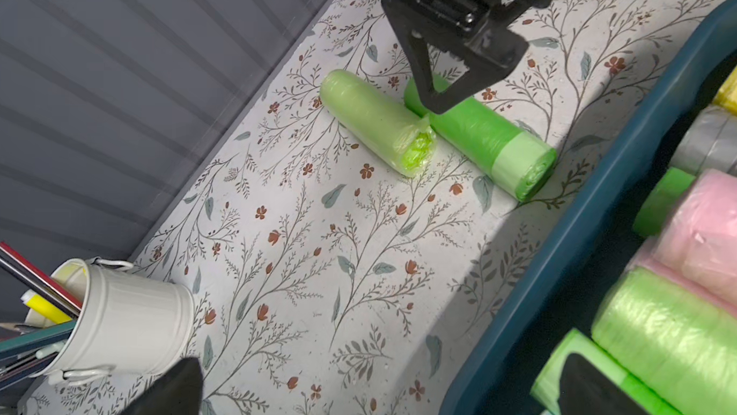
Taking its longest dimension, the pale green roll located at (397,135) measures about 14 centimeters.
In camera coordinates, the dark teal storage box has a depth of 22 centimeters.
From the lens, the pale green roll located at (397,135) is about 32 centimeters away.
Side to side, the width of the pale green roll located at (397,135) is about 5 centimeters.
